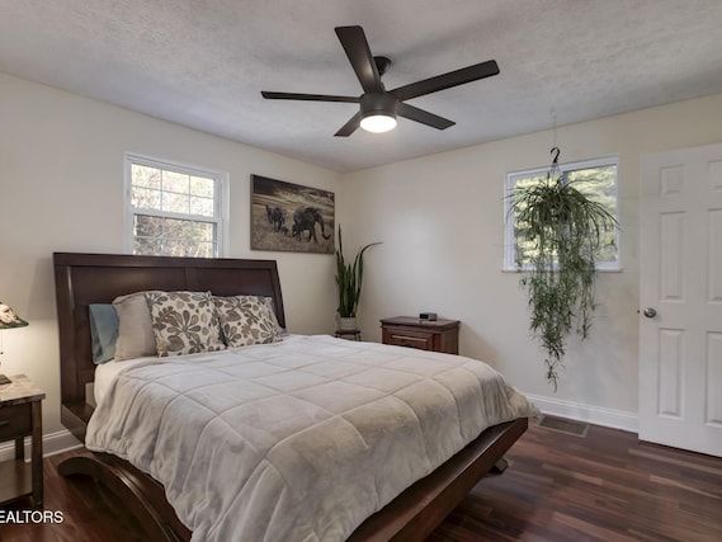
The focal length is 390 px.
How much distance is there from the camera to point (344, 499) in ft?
4.33

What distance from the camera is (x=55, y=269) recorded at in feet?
8.57

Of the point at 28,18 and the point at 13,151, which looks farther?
the point at 13,151

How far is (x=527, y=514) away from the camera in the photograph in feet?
6.76

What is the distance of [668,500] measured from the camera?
2.19m

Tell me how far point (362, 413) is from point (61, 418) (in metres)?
2.31

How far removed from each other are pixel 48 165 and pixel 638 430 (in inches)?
184

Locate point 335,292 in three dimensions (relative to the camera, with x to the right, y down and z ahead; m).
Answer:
(-0.32, 0.27, 4.93)

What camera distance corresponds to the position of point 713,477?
2.46 metres

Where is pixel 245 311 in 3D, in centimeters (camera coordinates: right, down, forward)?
(-90, 31, 304)

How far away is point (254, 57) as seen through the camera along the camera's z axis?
7.64 feet

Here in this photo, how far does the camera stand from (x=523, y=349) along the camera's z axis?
143 inches

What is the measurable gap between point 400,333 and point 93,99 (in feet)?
10.4

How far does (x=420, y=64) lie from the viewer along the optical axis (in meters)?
2.41

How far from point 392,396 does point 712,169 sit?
2807 mm

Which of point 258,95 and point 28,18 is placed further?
point 258,95

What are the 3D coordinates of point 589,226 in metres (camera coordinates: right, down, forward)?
(1.83, -0.36, 3.20)

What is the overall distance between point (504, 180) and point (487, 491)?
8.69 feet

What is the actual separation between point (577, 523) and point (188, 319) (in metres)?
2.54

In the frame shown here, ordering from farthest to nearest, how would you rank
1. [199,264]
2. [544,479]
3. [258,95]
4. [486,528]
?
[199,264]
[258,95]
[544,479]
[486,528]

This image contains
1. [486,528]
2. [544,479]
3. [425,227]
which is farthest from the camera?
[425,227]

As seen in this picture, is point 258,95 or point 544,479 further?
point 258,95

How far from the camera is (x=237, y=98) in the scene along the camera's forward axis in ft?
9.37
